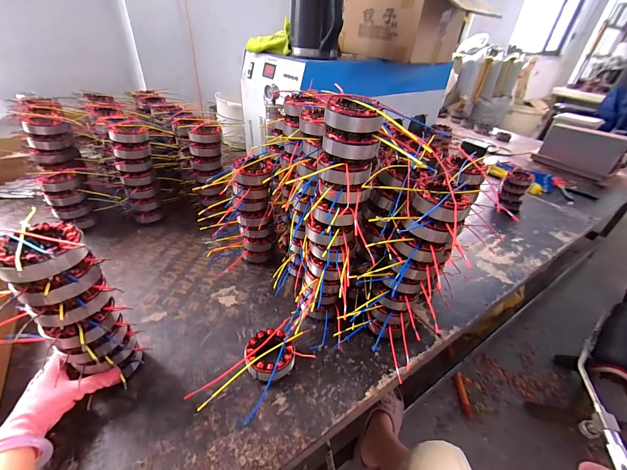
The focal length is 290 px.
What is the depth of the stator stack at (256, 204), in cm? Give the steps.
Endpoints: (252, 157), (255, 264)
Physical span ≈ 24.9 cm
Span in the image = √((255 − 252)² + (264 − 157)²) = 107 px
Depth = focal length × physical span / span in the image = 290 × 24.9 / 107 = 67.5 cm
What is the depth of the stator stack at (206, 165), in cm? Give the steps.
Endpoints: (202, 122), (207, 207)
Physical span ≈ 24.5 cm
Span in the image = √((207 − 202)² + (207 − 122)²) = 85 px
Depth = focal length × physical span / span in the image = 290 × 24.5 / 85 = 83.6 cm
